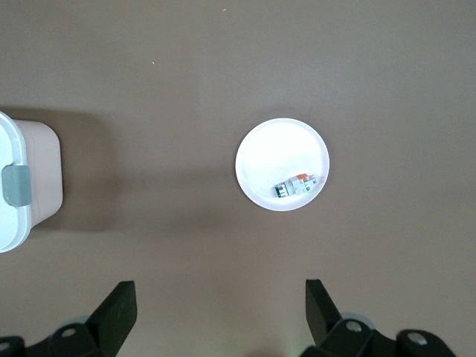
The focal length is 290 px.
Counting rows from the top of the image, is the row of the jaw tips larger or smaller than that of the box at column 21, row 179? Larger.
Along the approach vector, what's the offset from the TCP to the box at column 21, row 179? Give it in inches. 11.2 in.
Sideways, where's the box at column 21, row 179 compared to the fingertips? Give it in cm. 32.4 cm left.
